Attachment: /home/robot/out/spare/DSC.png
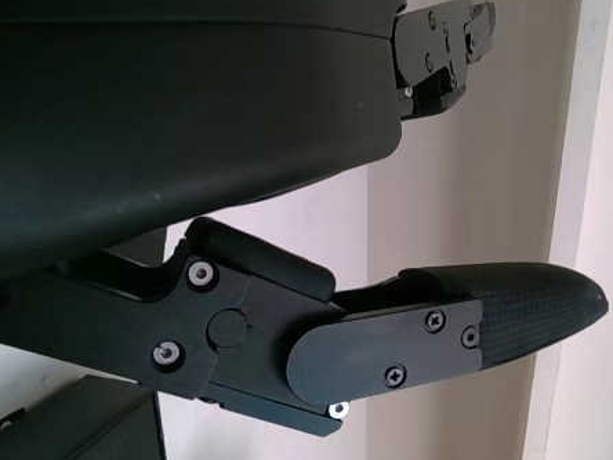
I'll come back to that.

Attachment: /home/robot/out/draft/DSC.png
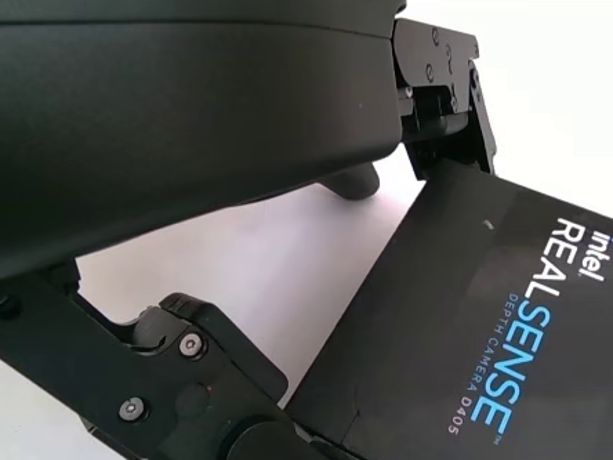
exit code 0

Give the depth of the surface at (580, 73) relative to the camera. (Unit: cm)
22.5 cm

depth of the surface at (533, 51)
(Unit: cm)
23.4 cm

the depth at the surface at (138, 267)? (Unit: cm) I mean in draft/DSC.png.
19.5 cm

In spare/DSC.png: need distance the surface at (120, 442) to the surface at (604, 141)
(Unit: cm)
44.6 cm

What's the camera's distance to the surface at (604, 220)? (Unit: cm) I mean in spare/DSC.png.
47.0 cm

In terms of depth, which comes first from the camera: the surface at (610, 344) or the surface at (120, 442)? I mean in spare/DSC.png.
the surface at (120, 442)

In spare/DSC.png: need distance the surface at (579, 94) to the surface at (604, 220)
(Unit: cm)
11.7 cm

